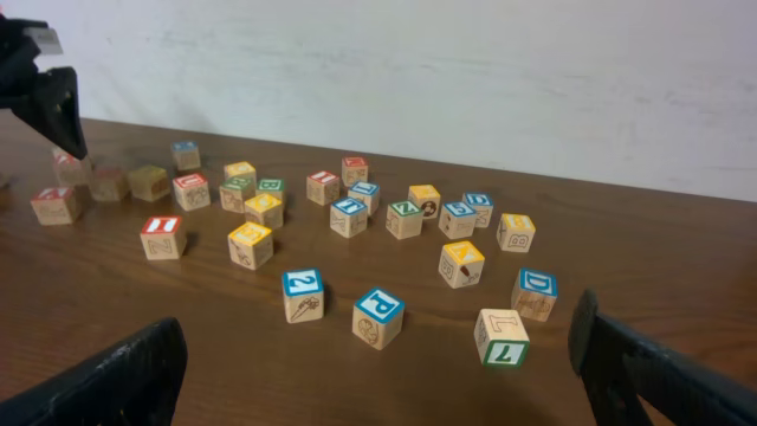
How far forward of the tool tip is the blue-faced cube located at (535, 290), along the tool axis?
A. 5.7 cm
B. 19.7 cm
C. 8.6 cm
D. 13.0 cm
B.
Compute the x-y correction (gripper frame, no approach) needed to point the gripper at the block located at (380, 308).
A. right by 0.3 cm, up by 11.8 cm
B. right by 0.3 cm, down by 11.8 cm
B.
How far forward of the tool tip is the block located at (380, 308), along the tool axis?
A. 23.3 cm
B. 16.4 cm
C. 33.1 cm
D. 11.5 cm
B.
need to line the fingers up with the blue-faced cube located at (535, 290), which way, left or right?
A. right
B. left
A.
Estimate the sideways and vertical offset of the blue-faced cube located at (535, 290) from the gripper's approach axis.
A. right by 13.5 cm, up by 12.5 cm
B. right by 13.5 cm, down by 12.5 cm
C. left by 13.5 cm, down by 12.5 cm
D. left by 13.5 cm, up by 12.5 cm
B.
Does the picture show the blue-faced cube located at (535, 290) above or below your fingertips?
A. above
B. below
A.
